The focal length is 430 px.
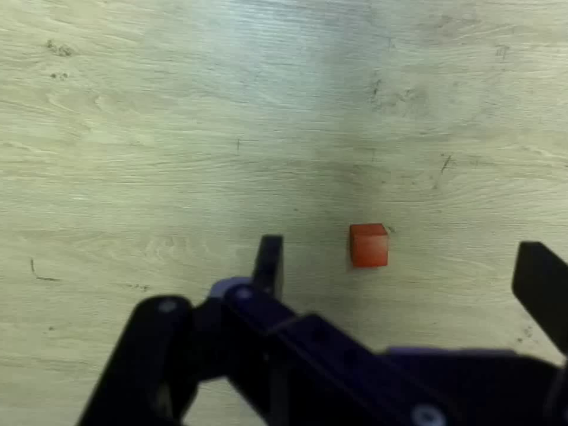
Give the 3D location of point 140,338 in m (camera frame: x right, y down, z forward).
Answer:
(-0.033, 0.029, 0.103)

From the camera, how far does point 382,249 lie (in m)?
0.499

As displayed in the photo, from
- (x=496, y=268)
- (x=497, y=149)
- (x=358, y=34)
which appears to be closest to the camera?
(x=358, y=34)

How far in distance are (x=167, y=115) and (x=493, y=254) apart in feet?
1.404

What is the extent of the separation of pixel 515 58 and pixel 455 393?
48.3cm

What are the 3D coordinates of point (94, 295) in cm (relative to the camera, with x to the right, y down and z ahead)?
(-23.5, 10.3, 55.5)

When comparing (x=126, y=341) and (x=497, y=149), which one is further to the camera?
(x=497, y=149)

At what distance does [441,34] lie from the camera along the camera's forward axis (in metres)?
0.456

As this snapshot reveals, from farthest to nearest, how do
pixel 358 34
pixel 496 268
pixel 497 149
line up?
pixel 496 268 > pixel 497 149 > pixel 358 34

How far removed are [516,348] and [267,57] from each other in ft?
1.652

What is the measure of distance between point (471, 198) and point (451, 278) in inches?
4.26

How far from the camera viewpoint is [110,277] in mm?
547

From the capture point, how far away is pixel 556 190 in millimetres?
510

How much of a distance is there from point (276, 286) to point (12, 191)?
48.3 cm

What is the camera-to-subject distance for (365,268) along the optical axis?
544 millimetres

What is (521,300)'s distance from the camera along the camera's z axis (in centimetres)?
15.2

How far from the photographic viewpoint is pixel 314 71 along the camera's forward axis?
46.9 centimetres

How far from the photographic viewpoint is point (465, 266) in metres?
0.542

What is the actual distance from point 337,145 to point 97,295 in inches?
13.76

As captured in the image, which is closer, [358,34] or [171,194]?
[358,34]

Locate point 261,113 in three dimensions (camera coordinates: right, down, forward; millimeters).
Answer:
(-24, -110, 483)

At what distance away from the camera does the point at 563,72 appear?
46.7cm

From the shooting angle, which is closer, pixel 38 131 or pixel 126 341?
pixel 126 341
